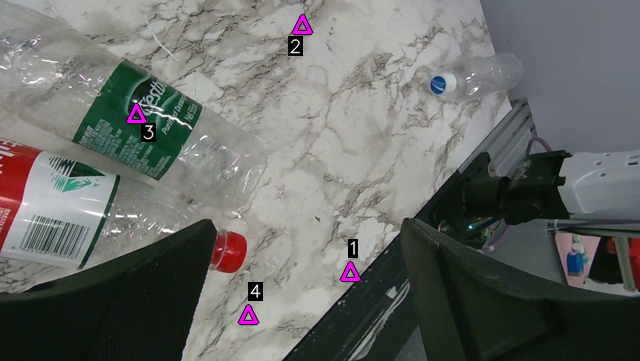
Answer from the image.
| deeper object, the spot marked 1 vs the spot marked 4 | The spot marked 1 |
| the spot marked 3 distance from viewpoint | 19.9 centimetres |
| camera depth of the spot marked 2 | 35.2 centimetres |
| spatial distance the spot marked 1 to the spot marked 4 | 12.9 centimetres |
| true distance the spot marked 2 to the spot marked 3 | 22.1 centimetres |
